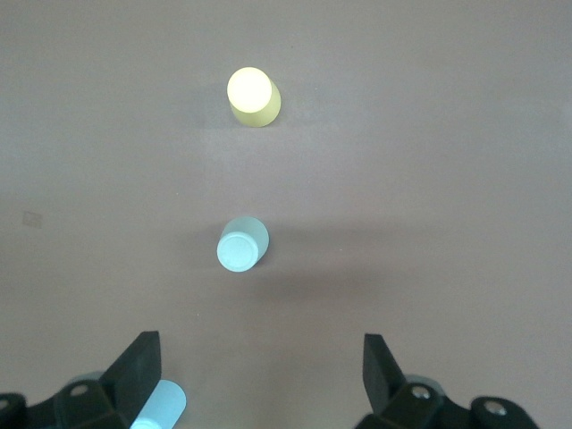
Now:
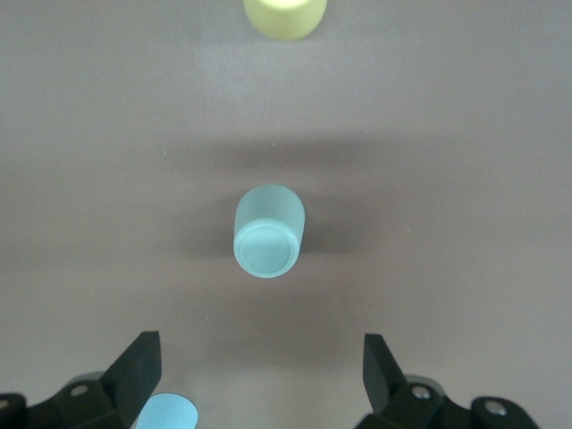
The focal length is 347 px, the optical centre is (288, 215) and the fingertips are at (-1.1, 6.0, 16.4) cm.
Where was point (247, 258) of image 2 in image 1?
[224, 257]
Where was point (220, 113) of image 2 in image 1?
[214, 169]
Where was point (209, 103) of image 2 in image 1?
[207, 163]
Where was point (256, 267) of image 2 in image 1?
[231, 263]
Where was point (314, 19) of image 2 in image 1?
[272, 115]
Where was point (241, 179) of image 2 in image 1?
[226, 212]
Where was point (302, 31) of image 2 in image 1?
[265, 122]
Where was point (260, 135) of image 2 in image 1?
[239, 183]
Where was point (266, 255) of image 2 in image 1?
[237, 254]
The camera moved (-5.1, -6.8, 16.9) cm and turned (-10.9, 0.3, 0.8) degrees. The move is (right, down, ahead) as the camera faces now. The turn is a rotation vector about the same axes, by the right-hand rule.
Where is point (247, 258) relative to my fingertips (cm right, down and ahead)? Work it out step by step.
Match in image 1: (224, 257)
Lens distortion: small
Without the rotation = (224, 257) rotated by (10.9, -0.3, -0.8) degrees = (223, 192)
Parallax in y = 192 - 258 = -66 px
Pixels from centre = 192 - 215 = -23 px
Depth = (focal length · move down - pixels from centre · move ahead) / parallax = (347 · (-6.8) - (-23) · 16.9) / (-66) = (-2359.6 - (-388.7)) / (-66) = -1970.9 / (-66) = 29.9 cm
Right of the camera = (x - centre x) · depth / focal length = (247 - 288) · 29.9 / 347 = -3.5 cm
Down from the camera = (y - centre y) · depth / focal length = (258 - 215) · 29.9 / 347 = 3.7 cm
From the fingertips = (right, down, depth) - fingertips = (-3.5, 3.7, 29.9) - (-1.1, 6.0, 16.4) = (-2.4, -2.3, 13.5) cm
If I closed now, would that point be between the fingertips? no
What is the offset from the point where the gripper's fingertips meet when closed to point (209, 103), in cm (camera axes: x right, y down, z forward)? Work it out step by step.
Match in image 1: (207, 163)
Lens distortion: small
Without the rotation = (207, 163) rotated by (10.9, -0.3, -0.8) degrees = (200, 94)
Parallax in x = 200 - 209 = -9 px, too small to triangulate
Depth by eye ≈ 33.3 cm
Right of the camera ≈ -7.6 cm
Down from the camera ≈ -10.9 cm
From the fingertips = (right, down, depth) - fingertips = (-7.6, -10.9, 33.3) - (-1.1, 6.0, 16.4) = (-6.5, -16.9, 16.9) cm
If I closed now, would that point be between the fingertips? no
